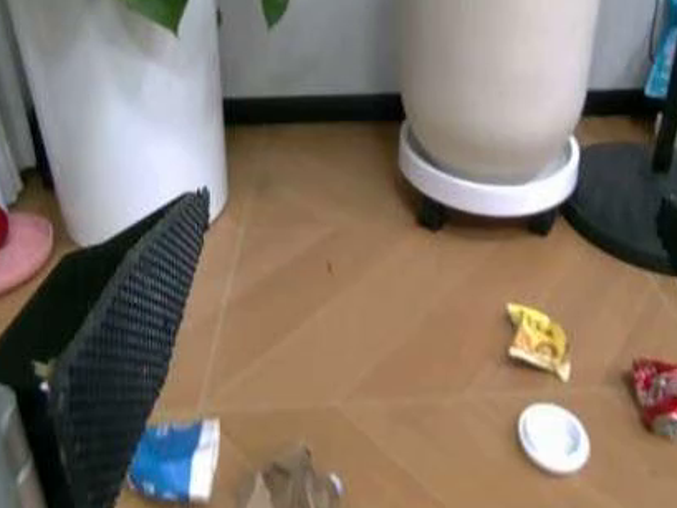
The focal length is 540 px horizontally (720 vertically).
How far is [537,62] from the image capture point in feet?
2.957

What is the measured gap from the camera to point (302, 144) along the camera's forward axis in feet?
4.657

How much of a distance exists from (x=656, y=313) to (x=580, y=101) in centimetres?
32.7

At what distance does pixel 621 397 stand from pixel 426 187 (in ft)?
1.522

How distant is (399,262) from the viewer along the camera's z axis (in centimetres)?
104.9

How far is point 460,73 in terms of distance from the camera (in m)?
0.940

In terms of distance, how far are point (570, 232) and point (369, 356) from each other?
51.2 cm

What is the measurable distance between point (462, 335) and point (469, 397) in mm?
112

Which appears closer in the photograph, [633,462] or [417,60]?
[633,462]

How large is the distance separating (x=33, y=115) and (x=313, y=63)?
28.29 inches

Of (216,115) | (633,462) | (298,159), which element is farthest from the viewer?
(298,159)

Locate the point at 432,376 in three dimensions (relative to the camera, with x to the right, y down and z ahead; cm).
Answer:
(15.0, 14.3, 84.2)

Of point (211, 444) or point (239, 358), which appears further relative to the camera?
point (239, 358)

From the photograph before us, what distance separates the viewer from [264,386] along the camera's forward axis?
845 mm

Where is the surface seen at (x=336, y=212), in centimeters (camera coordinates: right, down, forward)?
(-0.2, -7.1, 117.9)

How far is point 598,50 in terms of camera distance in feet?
4.714

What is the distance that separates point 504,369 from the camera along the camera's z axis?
842 mm

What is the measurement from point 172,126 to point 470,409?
65.8 centimetres

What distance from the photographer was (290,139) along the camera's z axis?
144.3 centimetres

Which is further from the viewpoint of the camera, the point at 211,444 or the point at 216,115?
the point at 216,115

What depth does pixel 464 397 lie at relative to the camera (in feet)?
2.651

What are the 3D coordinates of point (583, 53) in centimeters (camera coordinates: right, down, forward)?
(45.6, -27.9, 94.0)

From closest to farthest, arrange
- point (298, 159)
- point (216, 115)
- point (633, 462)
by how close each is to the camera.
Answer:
point (633, 462)
point (216, 115)
point (298, 159)
